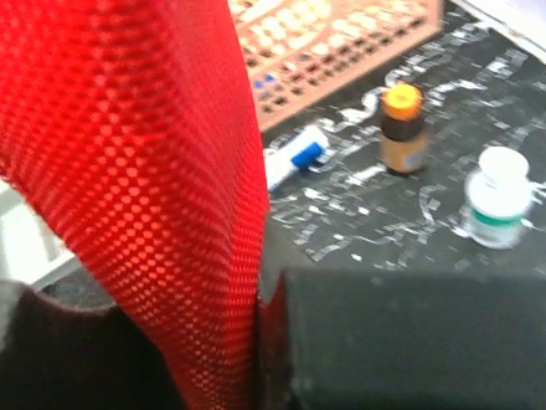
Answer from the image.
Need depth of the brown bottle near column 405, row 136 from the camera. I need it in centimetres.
The depth is 43.7 cm.
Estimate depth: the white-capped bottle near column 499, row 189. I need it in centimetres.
About 36.2 cm.
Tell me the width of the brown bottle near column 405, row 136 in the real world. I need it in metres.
Approximately 0.039 m.
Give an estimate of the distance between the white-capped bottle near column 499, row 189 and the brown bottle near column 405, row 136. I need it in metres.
Just about 0.097 m.
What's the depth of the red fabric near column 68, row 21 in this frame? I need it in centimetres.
Estimated at 4.8 cm.
